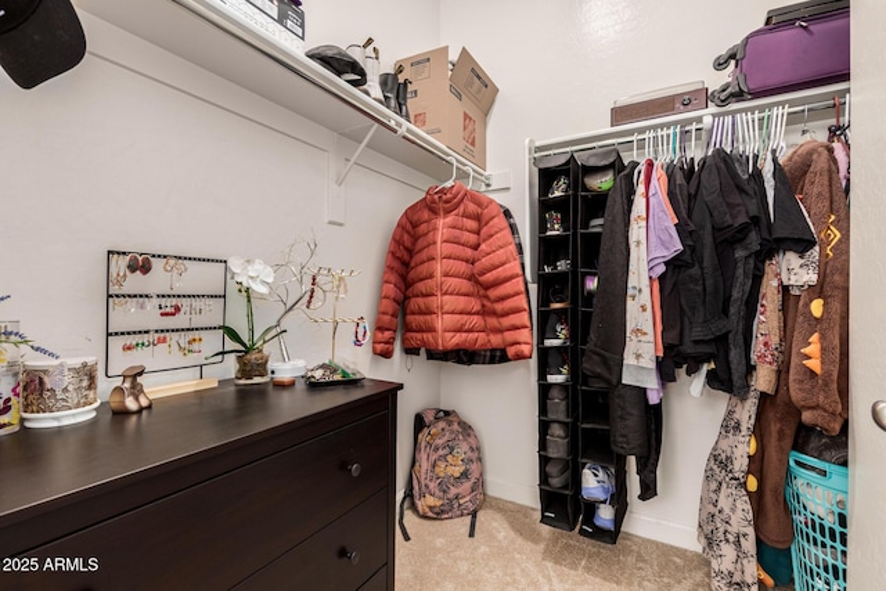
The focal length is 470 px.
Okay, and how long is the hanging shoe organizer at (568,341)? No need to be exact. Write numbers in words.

four feet

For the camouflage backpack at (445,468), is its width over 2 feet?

no

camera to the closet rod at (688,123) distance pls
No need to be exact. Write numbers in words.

five feet

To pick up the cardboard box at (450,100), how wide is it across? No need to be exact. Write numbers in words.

one foot

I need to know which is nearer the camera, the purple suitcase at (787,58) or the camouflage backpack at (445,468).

the purple suitcase

